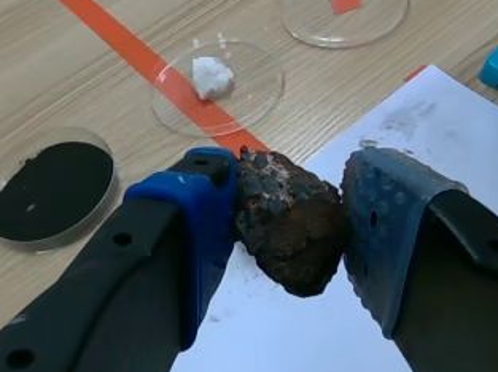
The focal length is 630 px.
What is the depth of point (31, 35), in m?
0.509
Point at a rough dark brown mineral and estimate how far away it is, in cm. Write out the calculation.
Position in the image: (290, 218)
Edges: (237, 194), (341, 257)
Apparent size = sqrt((341 - 237)**2 + (257 - 194)**2) = 122 px
Real size ~ 2.7 cm
Distance from the camera = focal length * real size / apparent size = 630 * 2.7 / 122 = 13.9 cm
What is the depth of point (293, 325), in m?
0.314
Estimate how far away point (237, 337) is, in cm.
31.5
